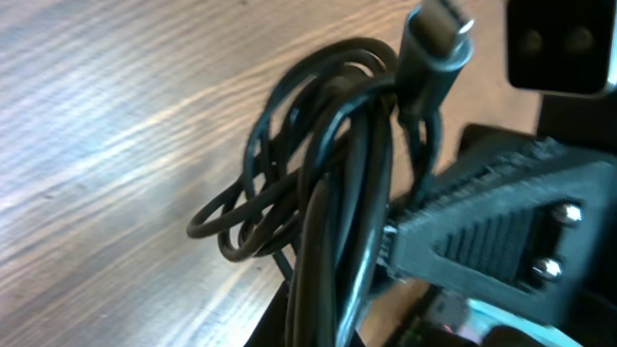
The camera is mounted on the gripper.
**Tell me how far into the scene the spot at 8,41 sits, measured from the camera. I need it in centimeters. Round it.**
26

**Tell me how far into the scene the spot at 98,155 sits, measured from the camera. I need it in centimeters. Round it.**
28

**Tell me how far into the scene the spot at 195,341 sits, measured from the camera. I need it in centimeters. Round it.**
31

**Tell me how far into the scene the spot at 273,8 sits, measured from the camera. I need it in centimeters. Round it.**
38

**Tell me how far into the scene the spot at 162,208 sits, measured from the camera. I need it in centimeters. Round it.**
31

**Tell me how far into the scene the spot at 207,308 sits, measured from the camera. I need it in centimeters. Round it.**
32

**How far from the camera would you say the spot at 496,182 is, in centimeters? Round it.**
11

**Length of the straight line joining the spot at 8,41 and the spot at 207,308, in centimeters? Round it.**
27

